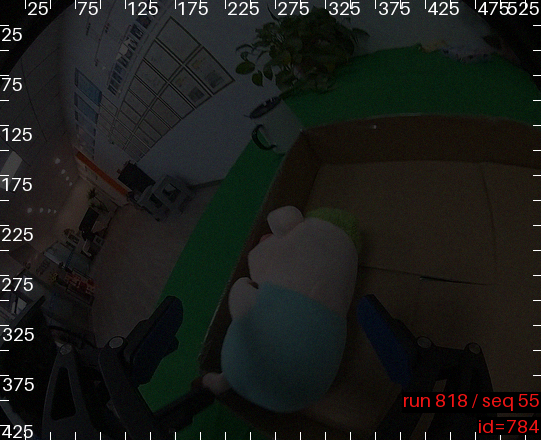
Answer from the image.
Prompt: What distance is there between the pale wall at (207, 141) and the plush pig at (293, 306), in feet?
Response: approx. 6.3 feet

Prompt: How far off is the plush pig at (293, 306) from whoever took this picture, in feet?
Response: approx. 0.4 feet

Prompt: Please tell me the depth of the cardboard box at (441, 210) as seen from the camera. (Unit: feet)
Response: approx. 0.6 feet

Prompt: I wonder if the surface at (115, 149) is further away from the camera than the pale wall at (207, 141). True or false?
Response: true

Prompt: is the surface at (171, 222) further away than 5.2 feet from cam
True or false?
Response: true

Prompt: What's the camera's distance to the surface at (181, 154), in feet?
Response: approx. 7.2 feet

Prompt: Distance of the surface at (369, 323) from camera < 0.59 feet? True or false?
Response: true

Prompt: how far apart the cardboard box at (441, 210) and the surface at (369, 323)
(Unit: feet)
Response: approx. 0.6 feet

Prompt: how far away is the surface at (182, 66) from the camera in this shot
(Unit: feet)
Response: approx. 3.6 feet

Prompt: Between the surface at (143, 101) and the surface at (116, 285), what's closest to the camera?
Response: the surface at (143, 101)

